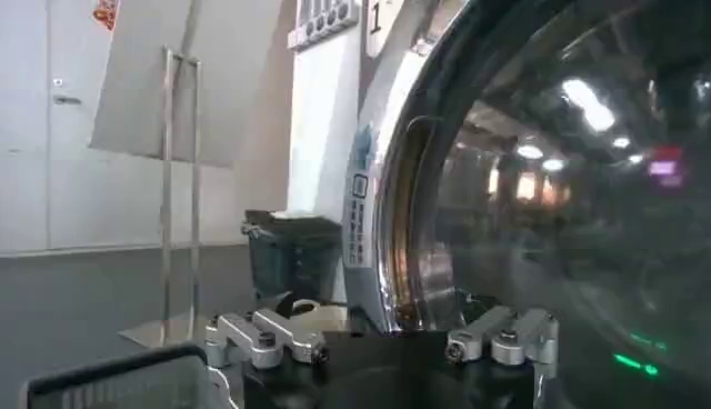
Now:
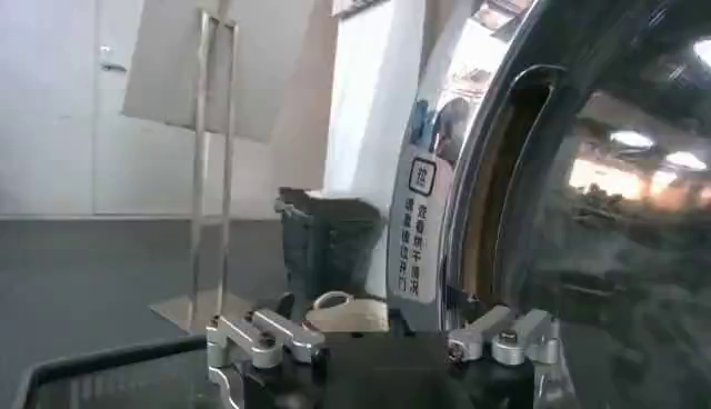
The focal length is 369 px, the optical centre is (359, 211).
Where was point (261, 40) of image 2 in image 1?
[223, 74]
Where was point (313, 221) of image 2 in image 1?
[280, 240]
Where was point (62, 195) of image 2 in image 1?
[13, 231]
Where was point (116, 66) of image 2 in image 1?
[70, 98]
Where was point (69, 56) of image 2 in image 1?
[19, 89]
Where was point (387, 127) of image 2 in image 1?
[344, 149]
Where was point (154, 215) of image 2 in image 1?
[115, 246]
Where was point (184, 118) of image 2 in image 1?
[151, 148]
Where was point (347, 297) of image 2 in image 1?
[314, 305]
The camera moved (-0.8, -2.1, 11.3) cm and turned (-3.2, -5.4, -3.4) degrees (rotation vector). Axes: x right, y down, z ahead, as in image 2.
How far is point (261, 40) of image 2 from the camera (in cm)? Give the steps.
Same point in image 1: (223, 74)
Lens distortion: small
With the camera's turn undone = (223, 74) rotated by (3.2, 5.4, 3.4) degrees = (267, 48)
Disparity in y = 48 - 40 = 8 px, too small to triangulate
Estimated depth: about 129.9 cm
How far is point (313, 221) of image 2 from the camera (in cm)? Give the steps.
Same point in image 1: (280, 240)
Lens distortion: small
With the camera's turn undone = (280, 240) rotated by (3.2, 5.4, 3.4) degrees = (315, 215)
Disparity in y = 215 - 221 = -6 px, too small to triangulate
Estimated depth: about 144.3 cm
